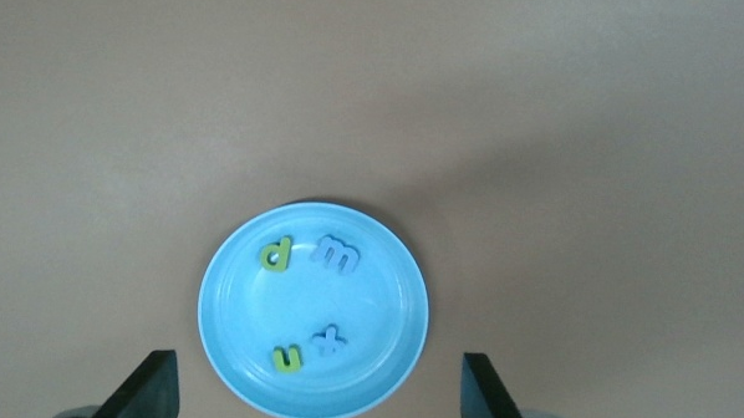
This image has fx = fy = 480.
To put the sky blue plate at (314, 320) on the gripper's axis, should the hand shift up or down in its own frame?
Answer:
down
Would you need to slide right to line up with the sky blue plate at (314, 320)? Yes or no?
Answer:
no
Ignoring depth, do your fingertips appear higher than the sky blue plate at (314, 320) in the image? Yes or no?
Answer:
no
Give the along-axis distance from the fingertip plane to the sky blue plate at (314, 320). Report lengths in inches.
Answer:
10.7
